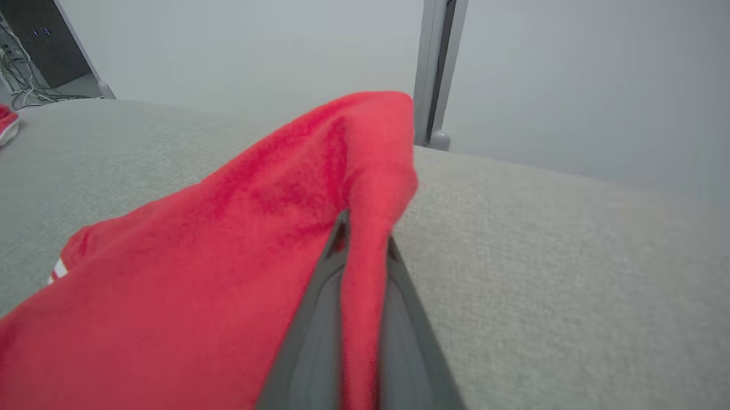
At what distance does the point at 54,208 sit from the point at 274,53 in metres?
0.486

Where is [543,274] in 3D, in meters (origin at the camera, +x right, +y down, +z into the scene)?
(0.111, 0.045, 0.168)

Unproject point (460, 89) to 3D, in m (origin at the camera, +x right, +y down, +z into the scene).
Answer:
(0.177, -0.202, 0.501)

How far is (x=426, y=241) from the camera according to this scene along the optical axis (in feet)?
0.608

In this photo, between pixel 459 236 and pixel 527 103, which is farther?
pixel 527 103

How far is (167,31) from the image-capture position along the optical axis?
2.073ft

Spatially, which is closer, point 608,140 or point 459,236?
point 459,236

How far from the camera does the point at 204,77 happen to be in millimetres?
685

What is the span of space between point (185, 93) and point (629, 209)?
0.926 metres

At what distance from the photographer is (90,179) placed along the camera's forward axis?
0.790 feet

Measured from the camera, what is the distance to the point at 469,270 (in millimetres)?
169

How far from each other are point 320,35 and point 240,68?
0.229m

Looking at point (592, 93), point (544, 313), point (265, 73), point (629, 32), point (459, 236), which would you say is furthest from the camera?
point (265, 73)

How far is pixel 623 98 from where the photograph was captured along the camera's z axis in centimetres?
41.6

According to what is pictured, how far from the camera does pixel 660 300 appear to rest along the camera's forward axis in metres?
0.155

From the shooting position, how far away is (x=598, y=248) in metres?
0.185

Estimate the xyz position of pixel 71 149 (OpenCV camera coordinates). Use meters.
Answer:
(-0.315, -0.055, 0.286)

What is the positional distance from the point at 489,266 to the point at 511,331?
0.134 feet

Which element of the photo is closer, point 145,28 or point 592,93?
point 592,93

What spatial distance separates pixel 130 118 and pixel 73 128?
0.064 metres

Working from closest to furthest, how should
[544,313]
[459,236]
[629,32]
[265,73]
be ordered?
[544,313] < [459,236] < [629,32] < [265,73]

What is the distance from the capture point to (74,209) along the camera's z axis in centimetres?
21.1

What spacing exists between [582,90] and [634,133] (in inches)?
4.66
